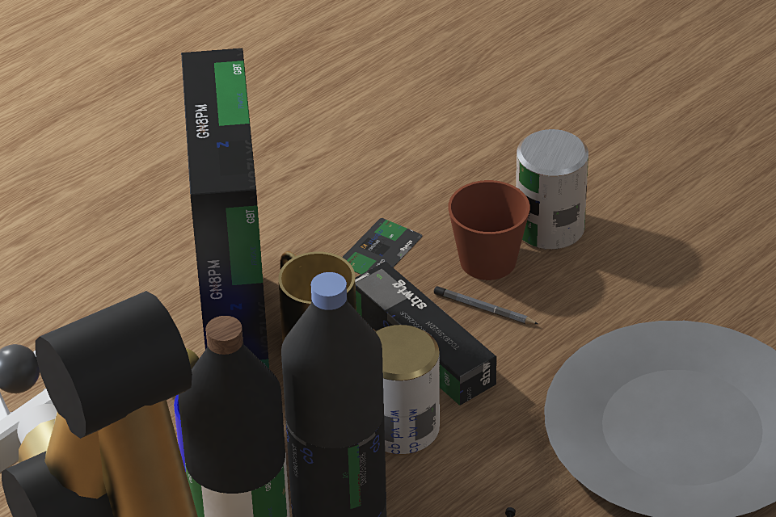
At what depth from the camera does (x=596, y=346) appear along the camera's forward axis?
236.5cm

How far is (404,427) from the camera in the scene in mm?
2254

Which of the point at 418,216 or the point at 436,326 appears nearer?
the point at 436,326

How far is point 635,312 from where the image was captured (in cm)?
242.5

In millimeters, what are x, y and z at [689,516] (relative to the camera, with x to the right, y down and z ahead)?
(280, 239, 2198)

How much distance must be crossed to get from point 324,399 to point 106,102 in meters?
0.766

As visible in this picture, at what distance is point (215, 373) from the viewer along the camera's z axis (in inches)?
77.96

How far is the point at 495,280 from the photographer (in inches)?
96.99

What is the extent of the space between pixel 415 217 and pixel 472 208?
0.087 metres

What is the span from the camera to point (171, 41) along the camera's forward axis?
9.106 ft

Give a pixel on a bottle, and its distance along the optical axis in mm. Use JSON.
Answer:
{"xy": [234, 430], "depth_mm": 1991}

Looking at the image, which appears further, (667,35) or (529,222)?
(667,35)

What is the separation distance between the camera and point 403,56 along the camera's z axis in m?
2.747

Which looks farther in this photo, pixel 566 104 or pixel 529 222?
pixel 566 104

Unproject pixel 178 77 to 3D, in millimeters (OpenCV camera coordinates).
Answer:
(-241, -208, 2726)

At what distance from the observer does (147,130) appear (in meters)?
2.655

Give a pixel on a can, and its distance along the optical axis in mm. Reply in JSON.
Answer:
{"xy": [410, 388], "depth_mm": 2220}

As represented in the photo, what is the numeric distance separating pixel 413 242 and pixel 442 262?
0.043 metres

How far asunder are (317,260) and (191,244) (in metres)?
0.195
